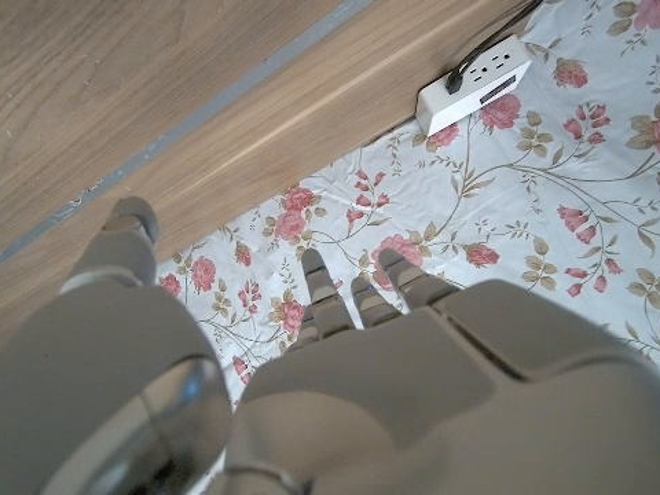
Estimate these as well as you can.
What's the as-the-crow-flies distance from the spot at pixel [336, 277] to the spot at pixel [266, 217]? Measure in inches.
6.7
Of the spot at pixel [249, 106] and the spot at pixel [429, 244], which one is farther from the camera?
spot at pixel [429, 244]
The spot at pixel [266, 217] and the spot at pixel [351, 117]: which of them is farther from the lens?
spot at pixel [266, 217]
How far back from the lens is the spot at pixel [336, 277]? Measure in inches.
21.1
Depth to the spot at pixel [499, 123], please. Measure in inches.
20.2
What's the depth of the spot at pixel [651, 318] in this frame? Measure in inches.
17.4
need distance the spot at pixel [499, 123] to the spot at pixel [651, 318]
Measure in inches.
12.1
